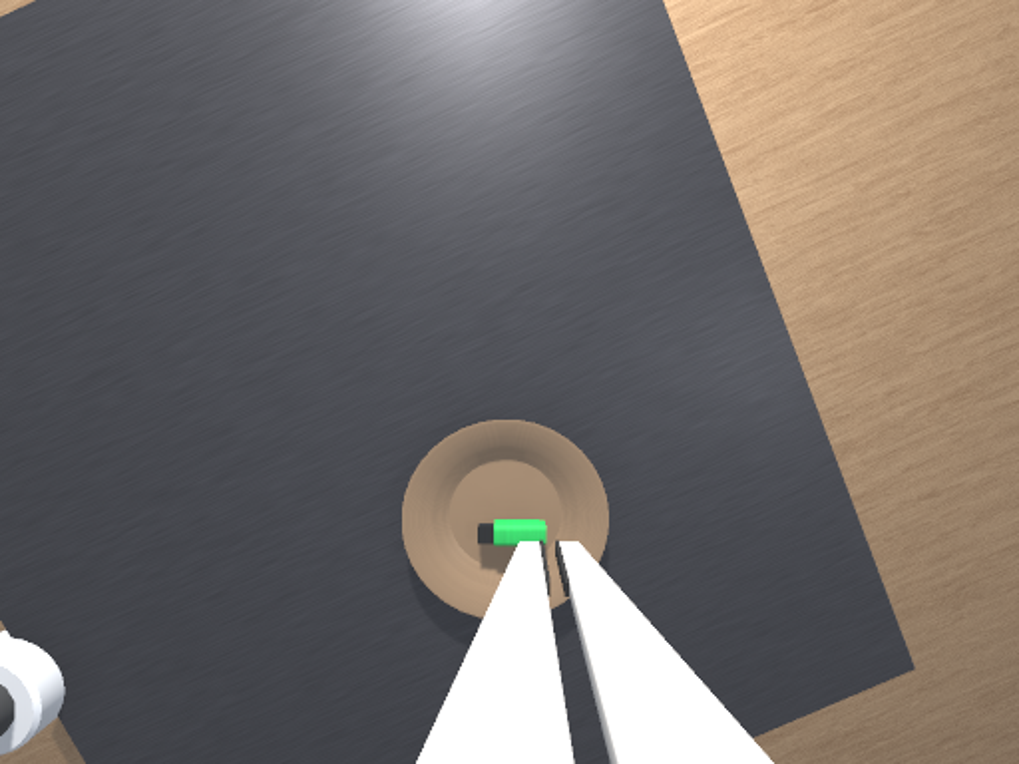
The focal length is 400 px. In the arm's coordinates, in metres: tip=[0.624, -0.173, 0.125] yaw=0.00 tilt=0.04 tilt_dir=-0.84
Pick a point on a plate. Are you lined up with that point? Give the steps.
Plate: at (488, 492)
Where the gripper would land: (522, 435)
Gap right in the image ≈ -0.026 m
Gap up in the image ≈ -0.050 m
Image right, in the arm's axes = (cos(yaw), sin(yaw)) = (cos(0.00), sin(0.00)) = (1.000, 0.000)
Image up, in the arm's axes = (-sin(yaw), cos(yaw)) = (0.000, 1.000)
Move = gap right × image right + gap up × image up = -0.026 × (1.000, 0.000) + (-0.050) × (0.000, 1.000) = (-0.026, -0.050) m
New position = tip + move = (0.624, -0.173) + (-0.026, -0.050) = (0.598, -0.223) m
Length of the move = √((-0.026)² + (-0.050)²) = 0.056 m
Lined up (within 0.02 m)? 0.056 ≥ 0.02, so no
